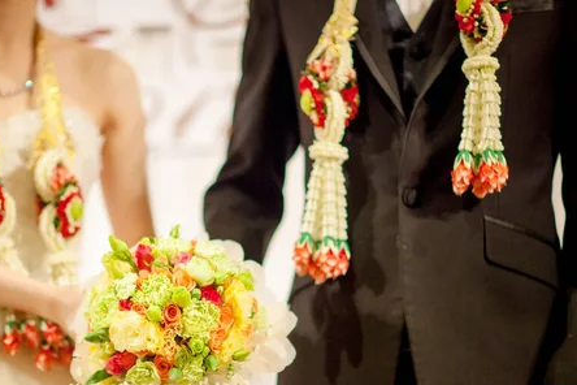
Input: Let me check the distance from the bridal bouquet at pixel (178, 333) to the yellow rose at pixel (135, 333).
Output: 0.05 meters
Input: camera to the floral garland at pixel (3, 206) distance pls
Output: 1.71 meters
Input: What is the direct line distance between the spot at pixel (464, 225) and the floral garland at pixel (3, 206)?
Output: 0.63 meters
